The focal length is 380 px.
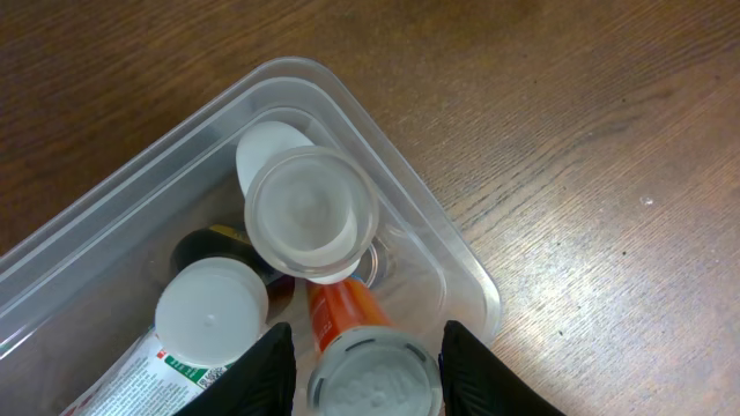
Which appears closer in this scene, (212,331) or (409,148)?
(212,331)

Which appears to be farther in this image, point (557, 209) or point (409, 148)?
point (557, 209)

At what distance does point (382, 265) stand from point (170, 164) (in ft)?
0.479

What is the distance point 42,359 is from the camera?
19.8 centimetres

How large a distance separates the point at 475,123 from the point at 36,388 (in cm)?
29.5

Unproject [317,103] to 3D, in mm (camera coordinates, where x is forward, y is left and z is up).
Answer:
(129, 18, 36)

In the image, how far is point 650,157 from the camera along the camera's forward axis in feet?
0.931

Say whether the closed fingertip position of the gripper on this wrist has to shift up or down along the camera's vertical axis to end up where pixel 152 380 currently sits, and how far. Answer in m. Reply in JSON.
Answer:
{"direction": "down", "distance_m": 0.048}

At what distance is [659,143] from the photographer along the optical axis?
0.285 m

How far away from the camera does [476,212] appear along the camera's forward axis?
25.2 centimetres

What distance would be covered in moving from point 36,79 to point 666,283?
0.437 metres

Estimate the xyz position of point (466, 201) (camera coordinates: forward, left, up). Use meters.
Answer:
(0.250, -0.064, 0.005)

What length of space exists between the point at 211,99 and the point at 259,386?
18.5 cm

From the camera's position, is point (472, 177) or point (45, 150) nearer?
point (45, 150)

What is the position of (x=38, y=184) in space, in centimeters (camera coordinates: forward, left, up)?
(19.4, 17.3, 1.3)

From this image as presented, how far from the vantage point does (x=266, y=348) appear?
78 millimetres

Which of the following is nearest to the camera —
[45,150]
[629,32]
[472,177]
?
[45,150]

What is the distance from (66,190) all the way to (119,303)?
0.067 meters

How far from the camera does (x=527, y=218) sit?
0.859 feet

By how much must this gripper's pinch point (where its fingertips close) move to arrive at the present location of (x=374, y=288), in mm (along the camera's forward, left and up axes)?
(144, -3, -17)

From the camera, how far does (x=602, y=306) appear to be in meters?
0.280

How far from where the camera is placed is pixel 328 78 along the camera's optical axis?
22.6 centimetres

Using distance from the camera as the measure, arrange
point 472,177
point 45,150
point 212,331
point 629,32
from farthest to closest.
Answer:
1. point 629,32
2. point 472,177
3. point 45,150
4. point 212,331

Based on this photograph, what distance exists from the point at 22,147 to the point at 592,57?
356mm

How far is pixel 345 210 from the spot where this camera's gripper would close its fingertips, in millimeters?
35

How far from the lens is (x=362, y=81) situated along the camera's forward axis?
231 millimetres

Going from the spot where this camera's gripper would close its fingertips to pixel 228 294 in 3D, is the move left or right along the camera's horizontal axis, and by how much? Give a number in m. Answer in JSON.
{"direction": "left", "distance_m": 0.040}
